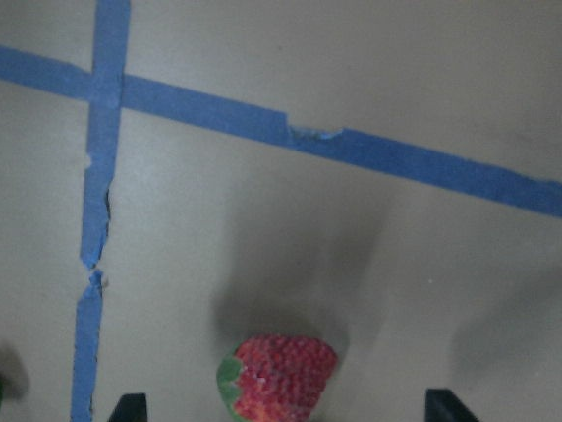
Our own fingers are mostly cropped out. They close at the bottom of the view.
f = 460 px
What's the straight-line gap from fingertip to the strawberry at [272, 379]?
27 millimetres away.
